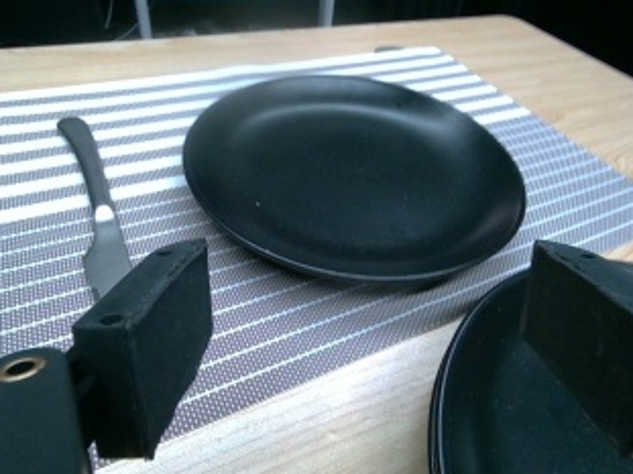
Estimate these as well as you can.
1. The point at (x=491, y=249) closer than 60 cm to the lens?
yes
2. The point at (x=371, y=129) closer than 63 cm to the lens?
yes
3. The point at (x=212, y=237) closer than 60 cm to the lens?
yes
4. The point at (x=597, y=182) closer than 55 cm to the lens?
yes
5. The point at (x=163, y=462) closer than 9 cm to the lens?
no
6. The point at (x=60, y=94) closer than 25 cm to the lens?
no
